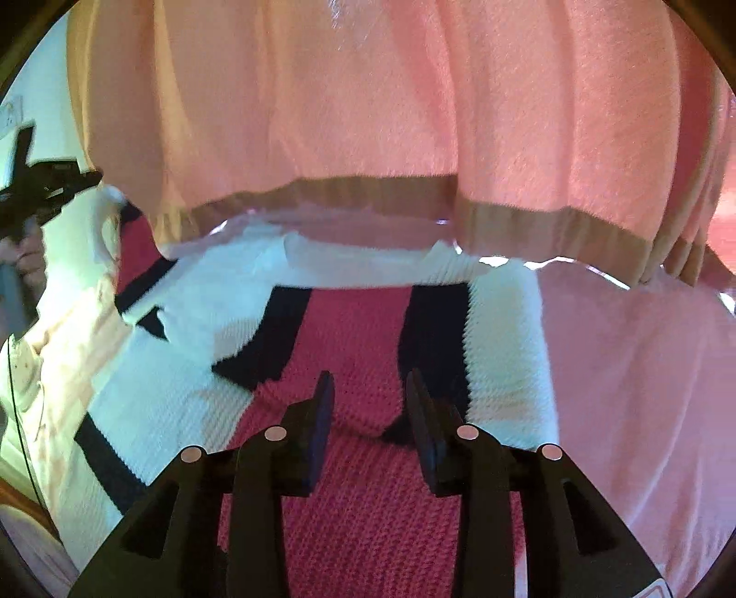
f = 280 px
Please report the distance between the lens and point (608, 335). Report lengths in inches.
approximately 7.7 inches
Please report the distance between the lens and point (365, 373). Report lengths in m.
approximately 0.211 metres
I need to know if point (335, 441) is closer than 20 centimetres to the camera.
yes
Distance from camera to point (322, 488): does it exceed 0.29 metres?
no
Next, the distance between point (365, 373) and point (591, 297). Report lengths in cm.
approximately 25.3 centimetres
